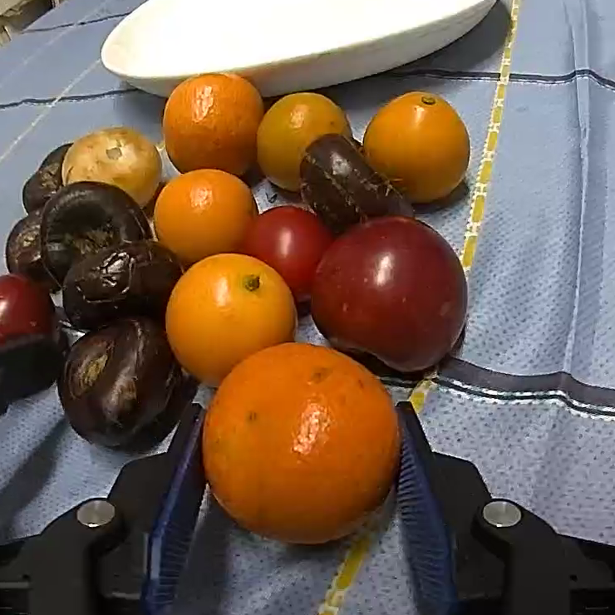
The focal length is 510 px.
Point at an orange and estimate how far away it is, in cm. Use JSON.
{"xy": [299, 443], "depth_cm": 9.5}
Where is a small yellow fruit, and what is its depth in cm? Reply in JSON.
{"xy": [115, 154], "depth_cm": 19.6}
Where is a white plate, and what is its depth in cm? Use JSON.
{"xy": [313, 12], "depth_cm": 30.8}
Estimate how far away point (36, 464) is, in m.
0.147
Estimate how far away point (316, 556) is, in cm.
11.1
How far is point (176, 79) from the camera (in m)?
0.215
